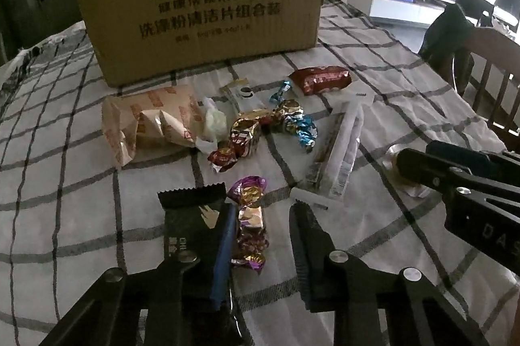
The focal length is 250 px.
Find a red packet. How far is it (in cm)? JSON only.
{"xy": [319, 79], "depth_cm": 20.0}
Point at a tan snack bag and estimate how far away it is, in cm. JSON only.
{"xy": [149, 124], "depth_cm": 14.8}
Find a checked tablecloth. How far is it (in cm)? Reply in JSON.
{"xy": [64, 196], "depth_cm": 14.2}
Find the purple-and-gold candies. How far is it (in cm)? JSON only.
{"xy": [251, 224], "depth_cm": 11.8}
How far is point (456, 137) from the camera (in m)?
0.17
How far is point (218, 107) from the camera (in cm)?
19.8
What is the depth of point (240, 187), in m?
0.14
